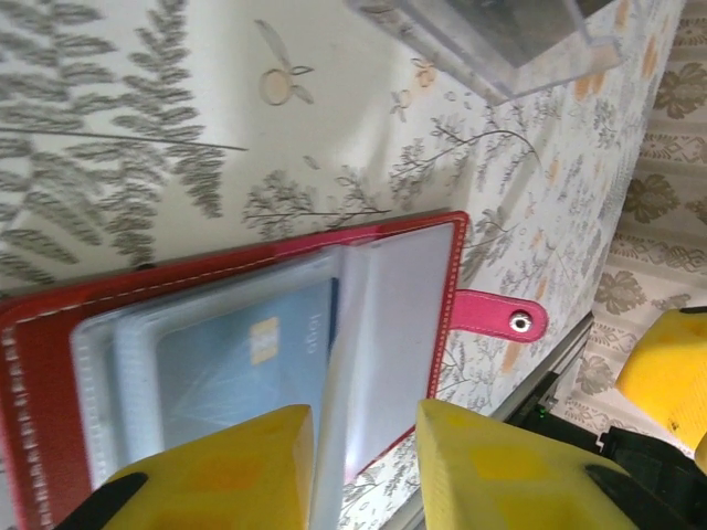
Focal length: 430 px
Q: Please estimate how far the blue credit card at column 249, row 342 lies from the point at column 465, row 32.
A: Straight line: 13.0 cm.
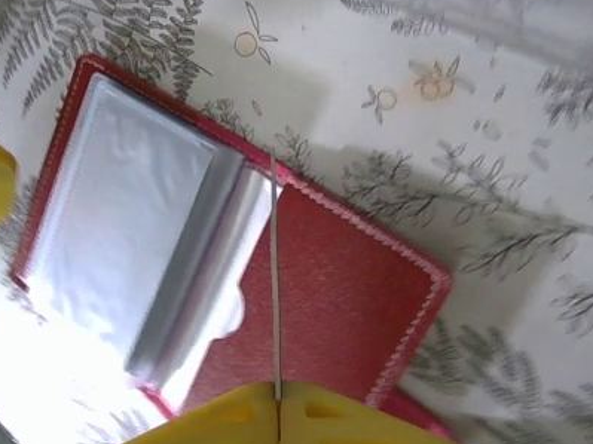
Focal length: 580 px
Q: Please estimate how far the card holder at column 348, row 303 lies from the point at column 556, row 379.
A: Straight line: 5.7 cm.
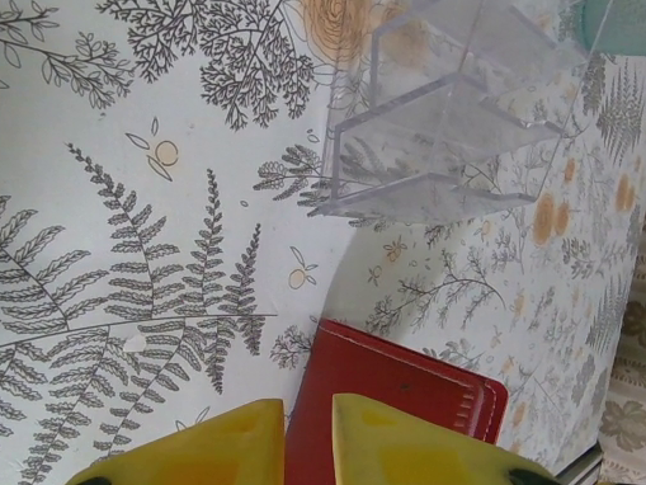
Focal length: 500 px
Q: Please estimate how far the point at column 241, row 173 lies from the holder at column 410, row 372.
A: Straight line: 8.9 cm.
